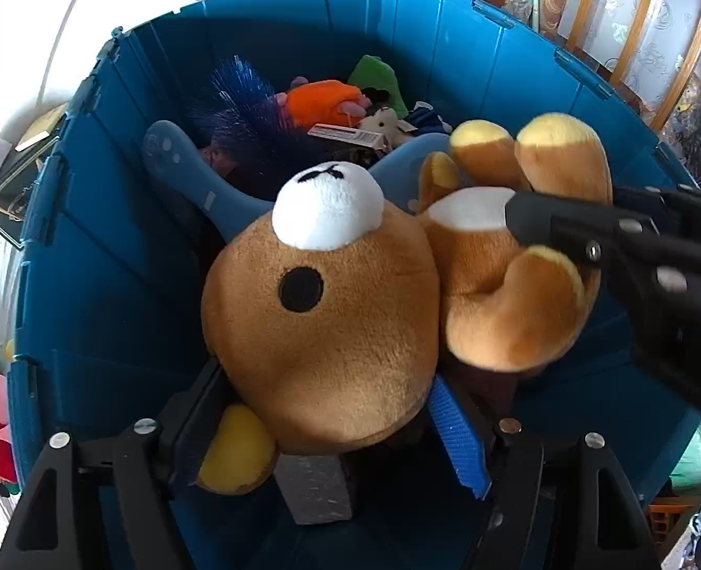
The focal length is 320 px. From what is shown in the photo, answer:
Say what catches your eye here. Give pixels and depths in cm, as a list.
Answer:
- brown teddy bear [327, 332]: 8.8 cm
- blue container [82, 290]: 11.1 cm
- white barcode label [348, 134]: 27.0 cm
- blue long-necked plush [181, 170]: 20.3 cm
- orange-clad plush [322, 102]: 29.7 cm
- blue bristly toy [243, 97]: 17.7 cm

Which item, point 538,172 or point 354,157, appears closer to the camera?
point 538,172

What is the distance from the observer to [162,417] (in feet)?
0.230

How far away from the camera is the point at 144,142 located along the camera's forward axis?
0.667 ft

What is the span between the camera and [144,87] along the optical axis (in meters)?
0.254

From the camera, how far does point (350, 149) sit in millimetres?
262

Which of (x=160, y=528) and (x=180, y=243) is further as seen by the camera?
(x=180, y=243)

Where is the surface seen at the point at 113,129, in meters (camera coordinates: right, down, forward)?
(-0.181, -0.121, 0.175)

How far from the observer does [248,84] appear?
17.3cm

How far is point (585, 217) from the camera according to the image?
0.071 meters

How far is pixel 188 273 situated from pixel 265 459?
211 mm

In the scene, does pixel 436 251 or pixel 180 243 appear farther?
pixel 180 243

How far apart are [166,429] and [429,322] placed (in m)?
0.079

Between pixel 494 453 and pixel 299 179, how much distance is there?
101mm

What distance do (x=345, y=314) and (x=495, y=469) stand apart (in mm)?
57

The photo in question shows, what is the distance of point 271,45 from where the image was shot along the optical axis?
344mm

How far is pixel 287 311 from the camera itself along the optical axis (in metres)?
0.092

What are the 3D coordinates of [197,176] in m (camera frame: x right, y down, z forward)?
(-0.108, -0.077, 0.200)
